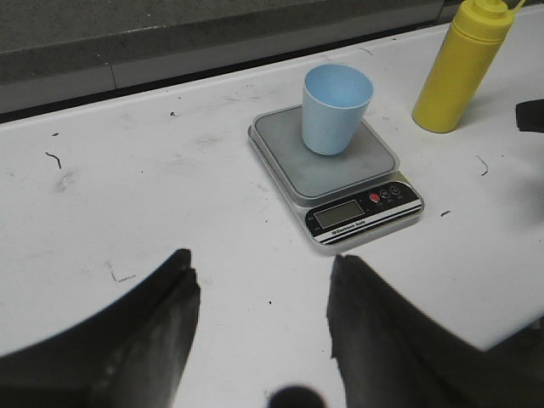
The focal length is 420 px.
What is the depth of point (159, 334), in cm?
8.6
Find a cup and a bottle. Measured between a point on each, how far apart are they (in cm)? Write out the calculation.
Cup: at (338, 91), depth ~ 47.5 cm
Bottle: at (480, 25), depth ~ 46.9 cm
Difference across the image ~ 17.2 cm
Depth difference = 47.5 - 46.9 = 0.6 cm
Straight-line distance = sqrt(difference across the image**2 + depth difference**2) = sqrt(17.2**2 + 0.6**2) = 17.2 cm
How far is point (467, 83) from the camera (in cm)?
52.5
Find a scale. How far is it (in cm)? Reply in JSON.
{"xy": [350, 197], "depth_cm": 47.2}
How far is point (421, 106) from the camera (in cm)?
58.5
